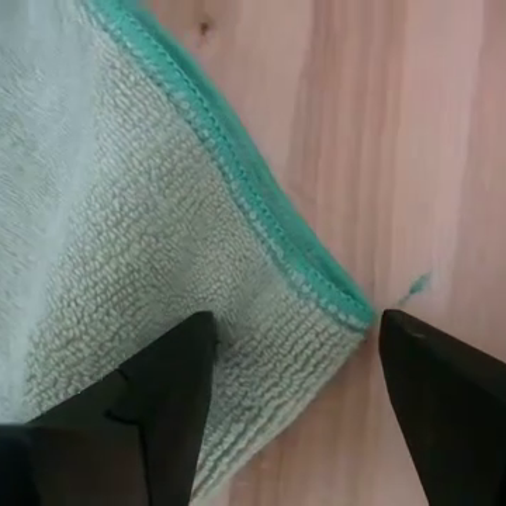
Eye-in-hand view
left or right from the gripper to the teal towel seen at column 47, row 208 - Left.
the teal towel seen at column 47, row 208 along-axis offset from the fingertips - 0.021 metres.
